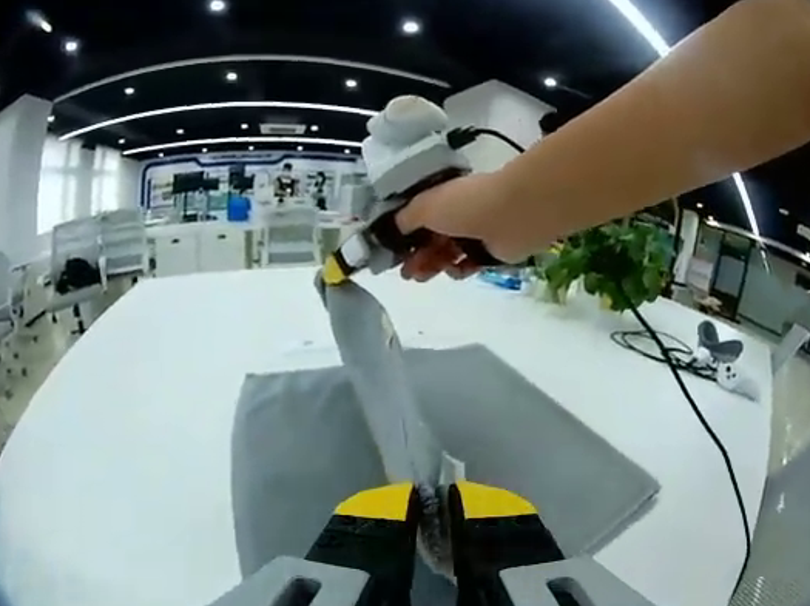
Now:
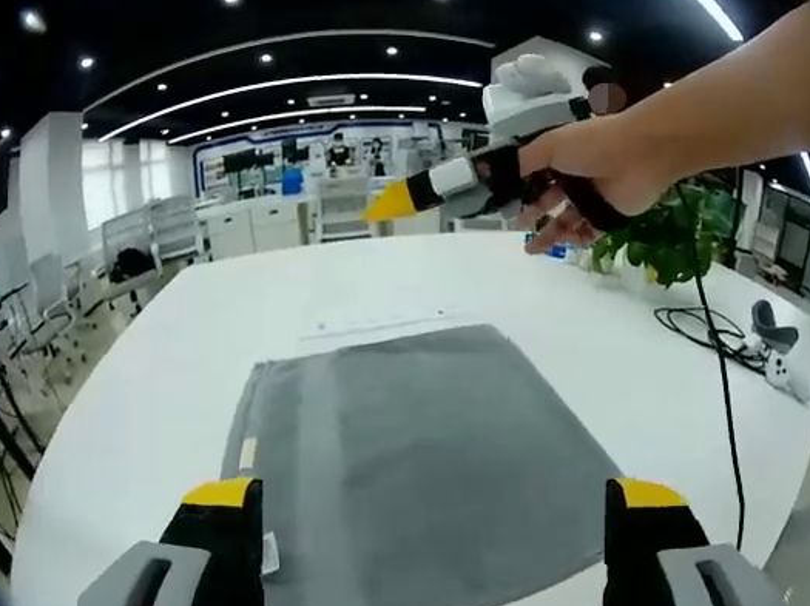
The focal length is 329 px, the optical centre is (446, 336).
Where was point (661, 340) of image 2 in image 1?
[621, 357]
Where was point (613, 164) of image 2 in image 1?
moved
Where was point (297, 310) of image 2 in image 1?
[276, 326]
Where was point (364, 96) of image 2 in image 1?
[315, 128]
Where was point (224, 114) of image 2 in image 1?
[179, 132]
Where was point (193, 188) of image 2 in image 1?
[139, 206]
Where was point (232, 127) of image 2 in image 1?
[184, 145]
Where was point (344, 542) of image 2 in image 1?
hidden
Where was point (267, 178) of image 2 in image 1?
[211, 204]
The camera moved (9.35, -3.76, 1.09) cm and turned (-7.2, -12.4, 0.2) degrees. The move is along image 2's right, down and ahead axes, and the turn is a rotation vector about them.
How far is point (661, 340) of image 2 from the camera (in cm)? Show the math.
Match in image 1: (621, 357)
Lens distortion: too large to triangulate
Depth ≈ 52.0 cm
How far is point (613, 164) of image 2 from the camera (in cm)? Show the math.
Match in image 1: it moved, so can't triangulate
Depth ≈ 15.4 cm
